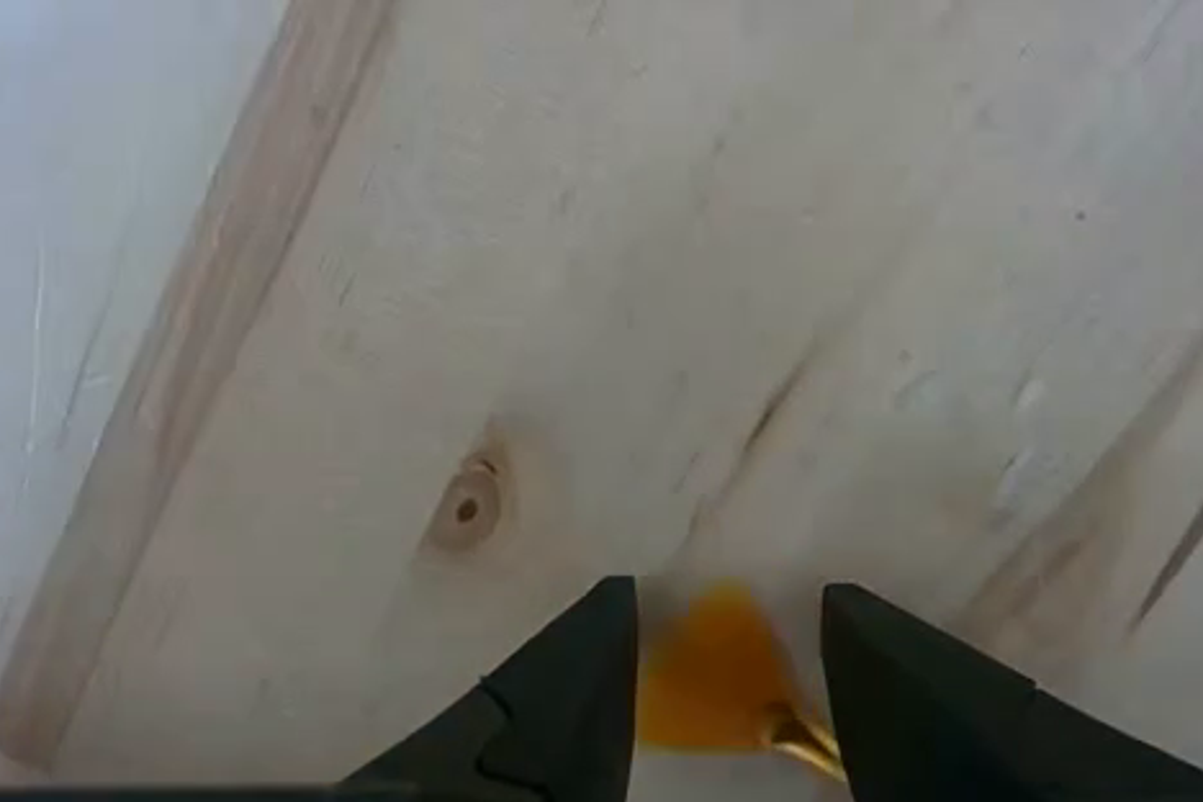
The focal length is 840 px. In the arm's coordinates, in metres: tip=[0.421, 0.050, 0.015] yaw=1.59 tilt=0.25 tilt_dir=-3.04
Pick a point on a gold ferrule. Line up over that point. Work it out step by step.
Gold ferrule: pixel (803, 749)
Spot straight below the gripper: (731, 614)
Offset right in the image: about 0.010 m
Offset up in the image: about -0.019 m
Image right, in the arm's axes = (cos(yaw), sin(yaw)) = (cos(1.59), sin(1.59)) = (-0.019, 1.000)
Image up, in the arm's axes = (-sin(yaw), cos(yaw)) = (-1.000, -0.019)
Move = offset right * image right + offset up * image up = 0.010 * (-0.019, 1.000) + (-0.019) * (-1.000, -0.019) = (0.019, 0.010) m
Target = tip + move = (0.421, 0.050) + (0.019, 0.010) = (0.440, 0.060) m
Distance to move = sqrt(0.019^2 + 0.010^2) = 0.021 m
Lined up already (within 0.02 m)? 0.021 >= 0.02, so no
